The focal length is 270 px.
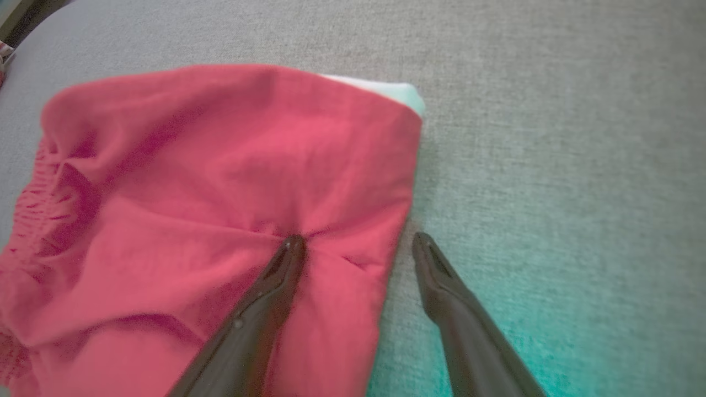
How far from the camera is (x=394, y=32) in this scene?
0.131 metres

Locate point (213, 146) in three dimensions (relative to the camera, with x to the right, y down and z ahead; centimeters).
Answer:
(-4.7, -2.5, 9.1)

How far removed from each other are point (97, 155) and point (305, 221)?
76 millimetres

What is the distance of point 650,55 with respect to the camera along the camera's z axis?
0.097 meters

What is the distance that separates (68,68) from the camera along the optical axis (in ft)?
0.753

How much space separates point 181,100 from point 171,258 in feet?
0.170

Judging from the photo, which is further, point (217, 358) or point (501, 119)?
point (501, 119)

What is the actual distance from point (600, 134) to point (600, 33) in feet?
0.163

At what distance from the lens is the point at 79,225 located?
0.332 feet

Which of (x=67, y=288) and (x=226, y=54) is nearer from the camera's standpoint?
(x=67, y=288)

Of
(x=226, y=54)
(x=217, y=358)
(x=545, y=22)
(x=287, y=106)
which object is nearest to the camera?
(x=217, y=358)

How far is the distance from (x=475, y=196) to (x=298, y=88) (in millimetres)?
71

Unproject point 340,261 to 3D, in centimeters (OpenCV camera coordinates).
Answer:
(-0.5, 1.4, 9.5)

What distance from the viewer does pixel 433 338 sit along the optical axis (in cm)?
9.0

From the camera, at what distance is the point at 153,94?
8.3 centimetres

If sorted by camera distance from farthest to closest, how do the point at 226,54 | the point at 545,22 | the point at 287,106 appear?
the point at 226,54 → the point at 545,22 → the point at 287,106

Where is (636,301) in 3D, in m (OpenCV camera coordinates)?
(0.085, 0.024, 0.078)

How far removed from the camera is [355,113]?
0.283 ft

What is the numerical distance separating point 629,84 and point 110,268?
201 millimetres

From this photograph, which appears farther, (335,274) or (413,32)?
(413,32)

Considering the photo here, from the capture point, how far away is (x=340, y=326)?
0.286ft

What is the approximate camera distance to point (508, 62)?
0.362 feet

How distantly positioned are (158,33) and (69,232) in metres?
0.179
